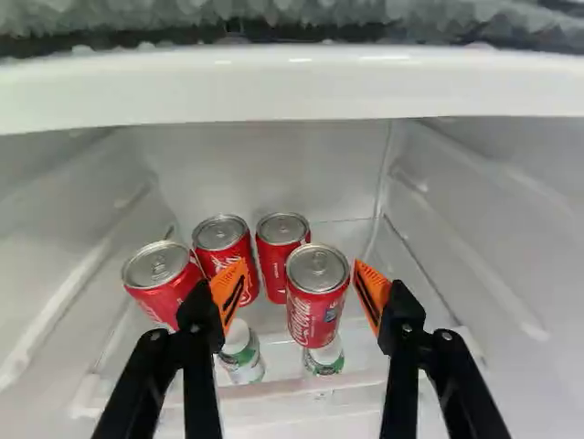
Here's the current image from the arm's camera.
<question>What's the length of the vector from the surface at (113,224) to the surface at (519,344), in millimetres?</question>
<answer>422</answer>
<question>From this vantage point, how far off is the surface at (196,315), in millimetres?</question>
<answer>116</answer>
<question>If I'm looking through this camera, how far away is the surface at (113,224), in millimetres?</question>
<answer>259</answer>
<question>What is the depth value of the surface at (354,381), in millimetres?</question>
<answer>196</answer>
<question>For this image, determine the depth of the surface at (163,212). Measure in millimetres.</question>
<answer>360</answer>
<question>Determine the additional camera distance of the surface at (96,174) over the surface at (519,344). Measure in millimetres.</question>
<answer>75</answer>
<question>Estimate depth: the surface at (481,294). Measure in millimetres.</question>
<answer>205</answer>
